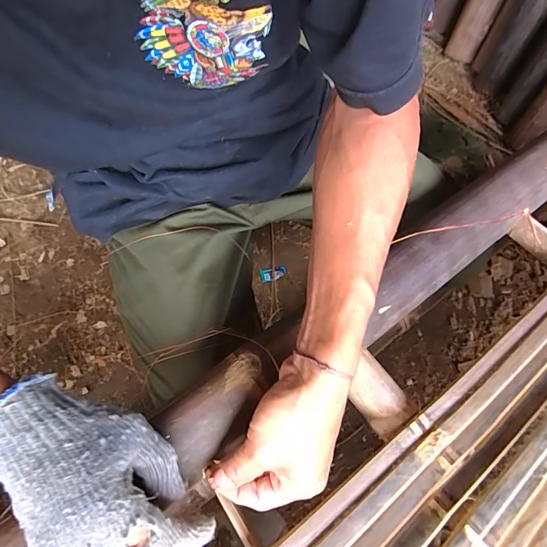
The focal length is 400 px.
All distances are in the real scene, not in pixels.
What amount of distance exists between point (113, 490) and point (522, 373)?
0.330m

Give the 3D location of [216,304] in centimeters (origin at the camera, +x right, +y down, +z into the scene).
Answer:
(-6.2, 3.4, 43.0)

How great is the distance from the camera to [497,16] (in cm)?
92.4

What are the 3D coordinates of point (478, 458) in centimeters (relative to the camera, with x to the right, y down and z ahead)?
(15.6, 14.1, 30.2)

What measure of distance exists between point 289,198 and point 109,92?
245 millimetres

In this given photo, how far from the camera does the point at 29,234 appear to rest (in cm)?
77.8

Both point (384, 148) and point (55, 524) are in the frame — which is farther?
point (384, 148)

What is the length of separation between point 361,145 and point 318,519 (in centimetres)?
27.1

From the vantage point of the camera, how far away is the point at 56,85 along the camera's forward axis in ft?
0.869

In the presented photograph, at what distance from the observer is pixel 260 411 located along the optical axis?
0.853 feet

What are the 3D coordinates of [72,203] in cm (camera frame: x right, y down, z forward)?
(-22.2, -7.7, 43.7)

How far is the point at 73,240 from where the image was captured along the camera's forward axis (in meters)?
0.775

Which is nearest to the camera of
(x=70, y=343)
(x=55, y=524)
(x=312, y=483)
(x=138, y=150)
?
(x=55, y=524)

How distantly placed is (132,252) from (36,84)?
194 millimetres

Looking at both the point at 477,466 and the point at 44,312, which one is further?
the point at 44,312

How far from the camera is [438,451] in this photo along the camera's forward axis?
1.001 feet

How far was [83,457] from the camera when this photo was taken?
0.236 meters

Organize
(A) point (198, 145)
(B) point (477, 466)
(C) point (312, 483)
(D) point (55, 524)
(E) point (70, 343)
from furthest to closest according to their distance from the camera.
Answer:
(E) point (70, 343) > (A) point (198, 145) > (B) point (477, 466) > (C) point (312, 483) > (D) point (55, 524)

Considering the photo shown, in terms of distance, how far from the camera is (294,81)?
1.427ft

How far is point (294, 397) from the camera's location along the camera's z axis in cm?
25.4

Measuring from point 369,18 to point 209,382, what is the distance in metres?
0.282

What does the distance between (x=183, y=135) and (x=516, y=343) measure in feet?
1.214

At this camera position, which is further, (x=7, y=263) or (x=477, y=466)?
(x=7, y=263)
